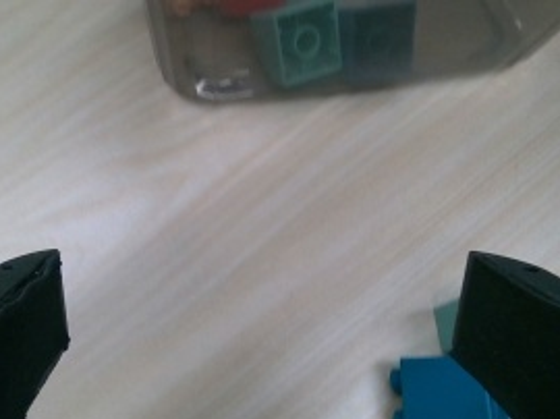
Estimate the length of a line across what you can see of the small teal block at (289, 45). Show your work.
Real size ≈ 3.3 cm
Edge pixels: (261, 53), (337, 32)
Size in pixels = sqrt((337 - 261)^2 + (53 - 32)^2) = 79 px
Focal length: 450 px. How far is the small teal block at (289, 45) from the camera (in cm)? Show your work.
Distance from the camera = focal length * real size / size in pixels = 450 * 3.3 / 79 = 18.8 cm
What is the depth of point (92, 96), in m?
0.224
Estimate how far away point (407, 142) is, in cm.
22.0
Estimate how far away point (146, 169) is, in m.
0.211
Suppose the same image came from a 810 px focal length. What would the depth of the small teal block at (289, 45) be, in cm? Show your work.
Distance from the camera = focal length * real size / size in pixels = 810 * 3.3 / 79 = 33.8 cm
